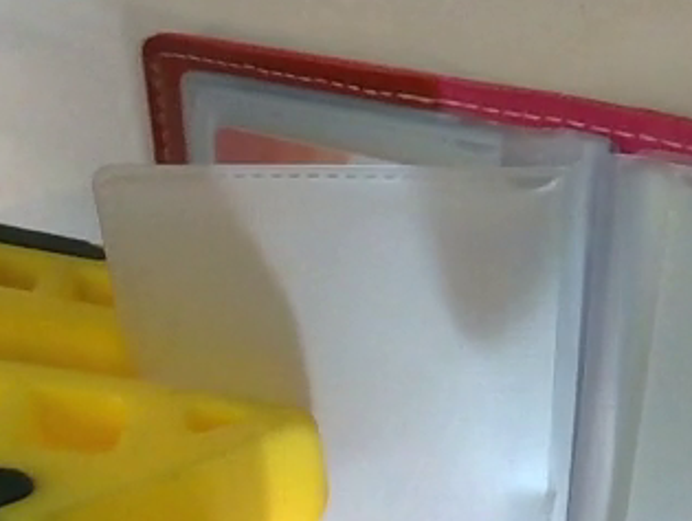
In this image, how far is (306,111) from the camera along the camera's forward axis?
11.9cm

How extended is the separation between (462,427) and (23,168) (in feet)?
0.443

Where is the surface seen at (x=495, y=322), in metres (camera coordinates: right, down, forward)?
(0.017, 0.007, 0.098)

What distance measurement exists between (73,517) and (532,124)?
0.065 meters

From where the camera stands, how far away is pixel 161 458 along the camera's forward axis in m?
0.084

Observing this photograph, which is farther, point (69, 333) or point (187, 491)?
point (69, 333)

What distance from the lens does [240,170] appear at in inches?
3.75

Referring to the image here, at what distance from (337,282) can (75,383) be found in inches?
1.18

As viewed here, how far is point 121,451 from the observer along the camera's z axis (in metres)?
0.085

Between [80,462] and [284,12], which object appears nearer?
[80,462]

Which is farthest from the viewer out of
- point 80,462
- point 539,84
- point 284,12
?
point 284,12

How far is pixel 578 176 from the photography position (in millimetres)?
94

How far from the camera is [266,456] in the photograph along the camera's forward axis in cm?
9.1

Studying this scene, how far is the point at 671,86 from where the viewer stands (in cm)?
9.1

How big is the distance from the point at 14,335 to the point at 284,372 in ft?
0.111

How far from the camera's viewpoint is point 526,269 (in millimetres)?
95

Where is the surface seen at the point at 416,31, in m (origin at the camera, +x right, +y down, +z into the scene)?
(0.009, -0.029, 0.112)
